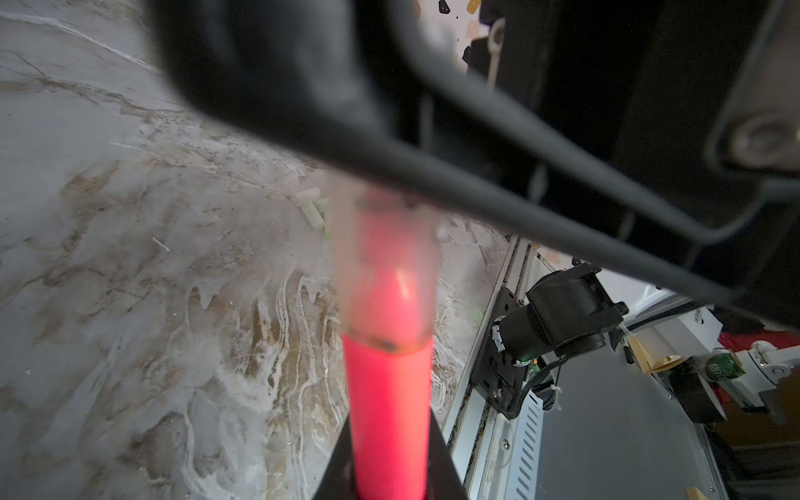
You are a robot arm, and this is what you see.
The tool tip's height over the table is 17.3 cm.
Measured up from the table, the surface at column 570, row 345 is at 10.3 cm.
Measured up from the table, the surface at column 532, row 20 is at 26.5 cm.
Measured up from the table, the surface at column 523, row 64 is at 25.9 cm.
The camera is 26.5 cm above the table.
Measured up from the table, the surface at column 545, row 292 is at 10.9 cm.
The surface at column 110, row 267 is 0.0 cm above the table.
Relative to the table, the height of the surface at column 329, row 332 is 0.0 cm.
